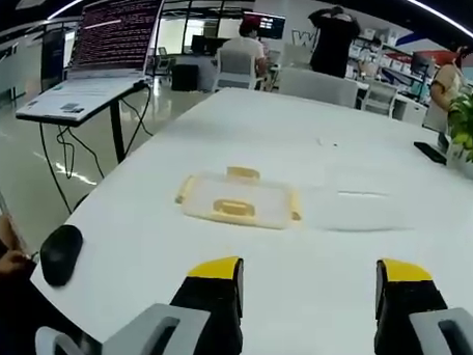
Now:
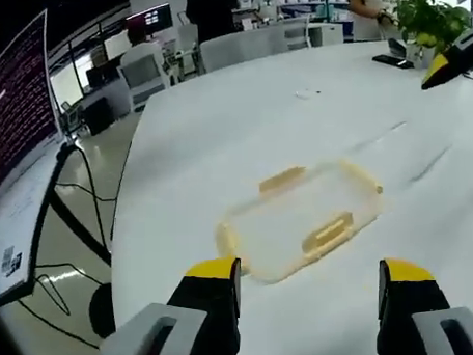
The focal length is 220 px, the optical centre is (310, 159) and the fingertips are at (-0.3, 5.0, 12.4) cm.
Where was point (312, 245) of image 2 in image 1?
[219, 208]
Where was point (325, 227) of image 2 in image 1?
[231, 201]
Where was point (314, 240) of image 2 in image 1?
[221, 205]
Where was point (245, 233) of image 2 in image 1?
[200, 189]
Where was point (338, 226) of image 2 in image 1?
[240, 208]
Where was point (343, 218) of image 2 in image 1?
[246, 205]
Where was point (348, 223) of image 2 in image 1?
[249, 212]
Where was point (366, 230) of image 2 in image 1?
[263, 230]
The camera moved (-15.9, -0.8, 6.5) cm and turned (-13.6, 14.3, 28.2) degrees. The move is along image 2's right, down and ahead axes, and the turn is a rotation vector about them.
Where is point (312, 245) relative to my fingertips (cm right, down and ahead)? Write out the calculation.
Same point in image 1: (219, 208)
Lens distortion: small
With the camera's turn undone = (219, 208) rotated by (13.6, -14.3, -28.2) degrees = (181, 213)
Disparity in x = 181 - 312 = -131 px
Pixels from centre = 181 - 310 = -129 px
Depth = (focal length * move right - pixels from centre * move ahead) / disparity = (220 * (-15.9) - (-129) * 6.5) / (-131) = (-3498 - (-838.5)) / (-131) = -2659.5 / (-131) = 20.3 cm
Right of the camera ≈ 0.2 cm
Down from the camera ≈ 8.4 cm
Offset = (right, down, depth) - fingertips = (0.2, 8.4, 20.3) - (-0.3, 5.0, 12.4) = (0.5, 3.4, 7.9) cm
Would the fingertips close on that exact spot? no
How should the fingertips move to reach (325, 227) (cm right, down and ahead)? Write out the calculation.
Same point in image 1: (231, 201)
Lens distortion: small
With the camera's turn undone = (231, 201) rotated by (13.6, -14.3, -28.2) degrees = (189, 201)
Disparity in x = 189 - 325 = -136 px
Pixels from centre = 189 - 310 = -121 px
Depth = (focal length * move right - pixels from centre * move ahead) / disparity = (220 * (-15.9) - (-121) * 6.5) / (-136) = (-3498 - (-786.5)) / (-136) = -2711.5 / (-136) = 19.9 cm
Right of the camera ≈ 1.4 cm
Down from the camera ≈ 6.4 cm
Offset = (right, down, depth) - fingertips = (1.4, 6.4, 19.9) - (-0.3, 5.0, 12.4) = (1.7, 1.4, 7.5) cm
Would the fingertips close on that exact spot? no
